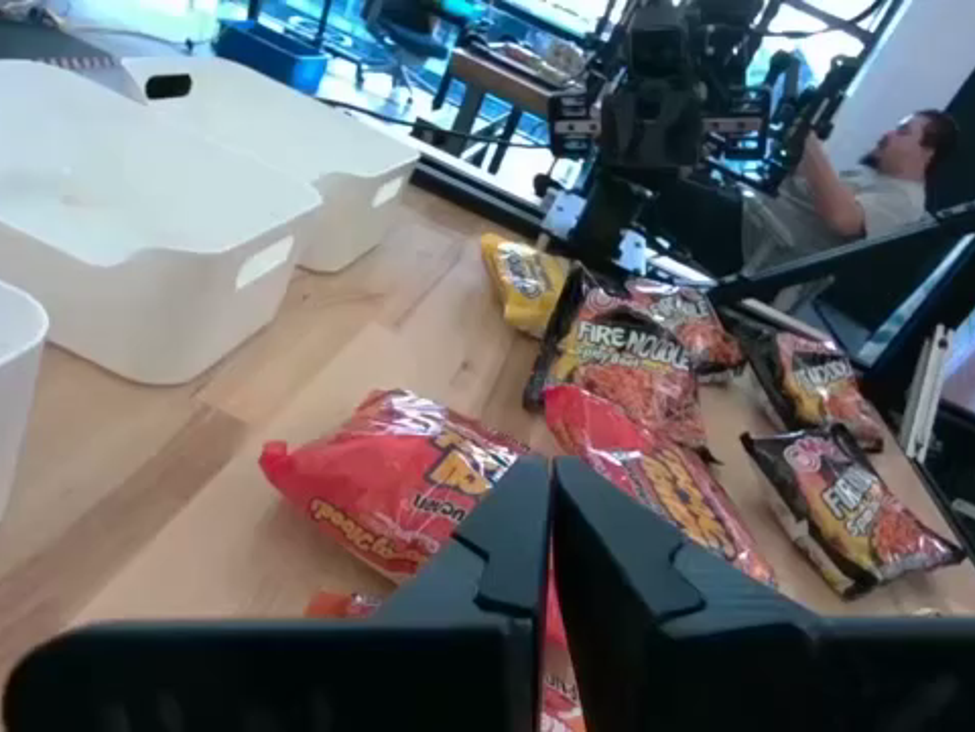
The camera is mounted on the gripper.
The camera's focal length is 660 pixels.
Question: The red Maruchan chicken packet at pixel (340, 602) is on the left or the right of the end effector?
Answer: left

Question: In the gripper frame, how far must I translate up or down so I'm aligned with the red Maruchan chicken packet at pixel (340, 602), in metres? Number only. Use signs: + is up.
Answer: -0.116

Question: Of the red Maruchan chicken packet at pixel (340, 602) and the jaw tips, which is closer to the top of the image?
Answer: the jaw tips

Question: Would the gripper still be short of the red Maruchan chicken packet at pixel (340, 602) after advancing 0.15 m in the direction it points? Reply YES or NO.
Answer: NO

